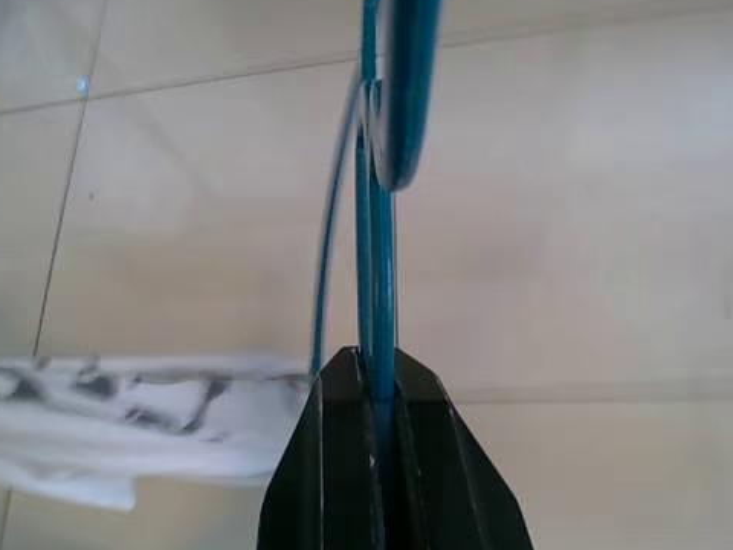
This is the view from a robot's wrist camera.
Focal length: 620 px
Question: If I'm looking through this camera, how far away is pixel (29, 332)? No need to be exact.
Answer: About 95 centimetres

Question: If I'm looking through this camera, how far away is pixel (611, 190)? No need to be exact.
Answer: About 84 centimetres

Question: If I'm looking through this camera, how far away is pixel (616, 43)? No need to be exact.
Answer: About 90 centimetres

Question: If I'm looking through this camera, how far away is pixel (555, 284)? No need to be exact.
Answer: About 81 centimetres

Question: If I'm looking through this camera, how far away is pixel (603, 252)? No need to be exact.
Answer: About 81 centimetres

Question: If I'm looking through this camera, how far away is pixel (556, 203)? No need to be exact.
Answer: About 84 centimetres

